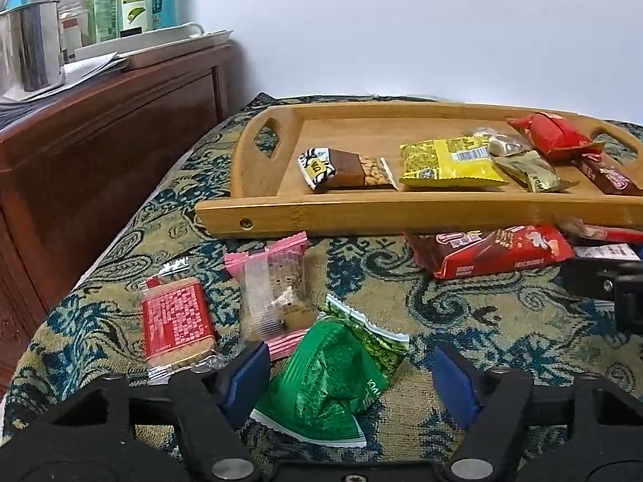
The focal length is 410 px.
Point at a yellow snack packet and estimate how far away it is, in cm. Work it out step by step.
Location: (452, 163)
Edge pixels: (403, 164), (491, 160)
Span in the image = sqrt((491 - 403)^2 + (164 - 160)^2) = 88 px
Actual span ≈ 6.4 cm
Distance = focal length * actual span / span in the image = 410 * 6.4 / 88 = 29.8 cm
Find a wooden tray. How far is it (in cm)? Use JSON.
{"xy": [273, 202], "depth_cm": 23.5}
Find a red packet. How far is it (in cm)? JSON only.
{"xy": [552, 133], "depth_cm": 32.4}
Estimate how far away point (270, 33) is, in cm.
61.9
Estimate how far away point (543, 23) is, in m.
0.570
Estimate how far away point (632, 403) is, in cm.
7.2
